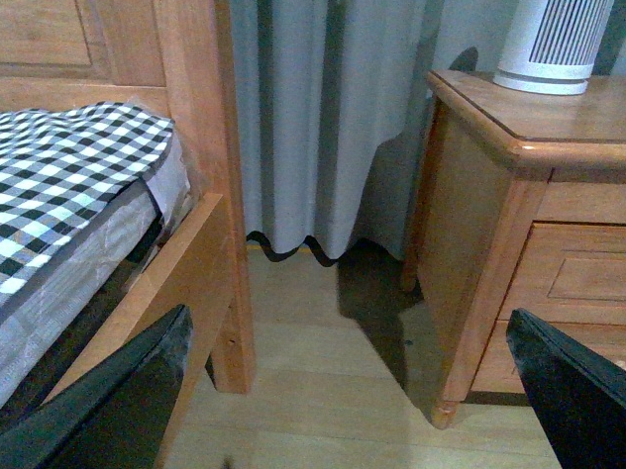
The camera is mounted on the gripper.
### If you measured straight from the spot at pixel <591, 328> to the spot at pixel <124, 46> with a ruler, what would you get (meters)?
approximately 0.615 m

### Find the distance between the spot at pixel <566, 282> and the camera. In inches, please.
approximately 17.6 in

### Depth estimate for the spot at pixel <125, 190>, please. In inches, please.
approximately 12.2 in

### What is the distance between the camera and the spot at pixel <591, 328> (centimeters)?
approximately 48.1 cm

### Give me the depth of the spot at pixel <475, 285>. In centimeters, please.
approximately 45.8 cm

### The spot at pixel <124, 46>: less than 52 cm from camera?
yes

